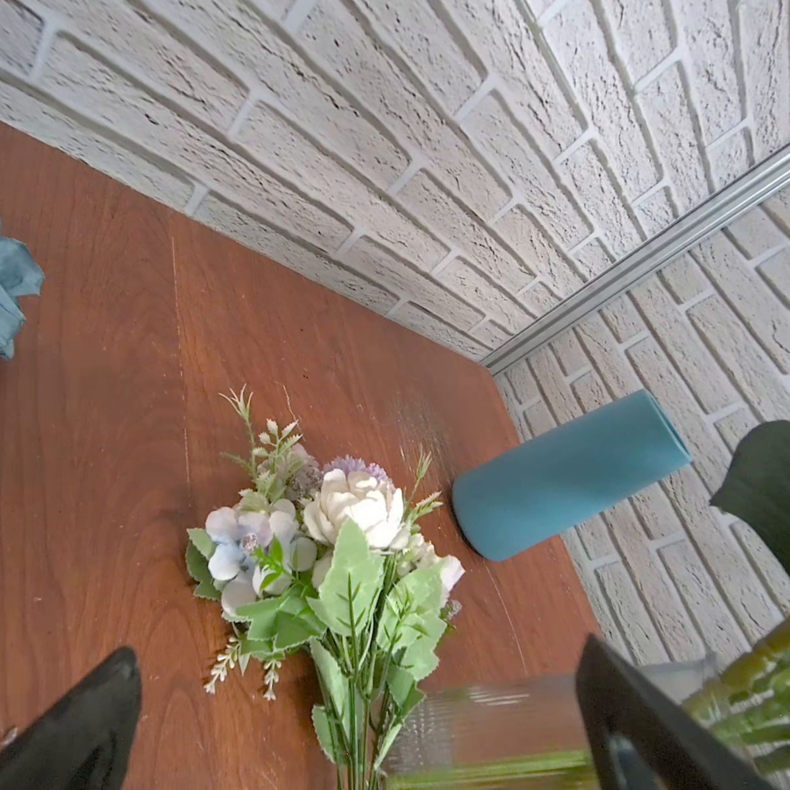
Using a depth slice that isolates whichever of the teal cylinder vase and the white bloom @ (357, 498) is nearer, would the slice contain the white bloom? Yes
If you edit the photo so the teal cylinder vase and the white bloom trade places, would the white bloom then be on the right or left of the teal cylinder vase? Right
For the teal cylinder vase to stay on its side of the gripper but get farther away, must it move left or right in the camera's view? Right
